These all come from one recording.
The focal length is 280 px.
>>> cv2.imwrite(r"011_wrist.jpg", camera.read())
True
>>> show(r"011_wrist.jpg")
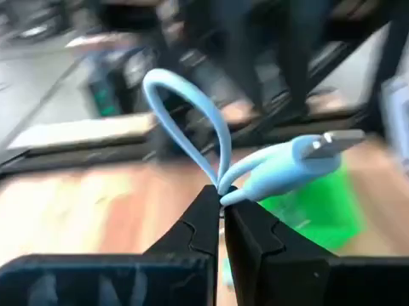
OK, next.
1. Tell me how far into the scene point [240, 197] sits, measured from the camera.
93 mm.
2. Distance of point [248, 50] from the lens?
143 mm.
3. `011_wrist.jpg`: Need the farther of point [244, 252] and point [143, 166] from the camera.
Point [143, 166].
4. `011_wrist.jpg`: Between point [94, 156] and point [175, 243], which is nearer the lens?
Point [175, 243].
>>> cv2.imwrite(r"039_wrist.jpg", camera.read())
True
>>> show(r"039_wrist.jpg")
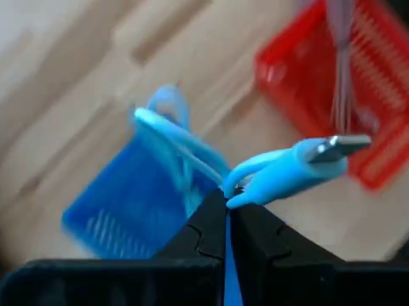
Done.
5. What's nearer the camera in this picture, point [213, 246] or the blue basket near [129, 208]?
Point [213, 246].
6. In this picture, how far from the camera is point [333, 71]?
286 mm.
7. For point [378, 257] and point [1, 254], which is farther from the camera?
Point [378, 257].
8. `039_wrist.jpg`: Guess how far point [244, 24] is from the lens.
287 mm.
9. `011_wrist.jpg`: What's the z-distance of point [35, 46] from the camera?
4148 mm.
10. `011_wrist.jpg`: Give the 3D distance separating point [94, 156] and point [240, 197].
529 mm.
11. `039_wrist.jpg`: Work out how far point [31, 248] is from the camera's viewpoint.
255 mm.
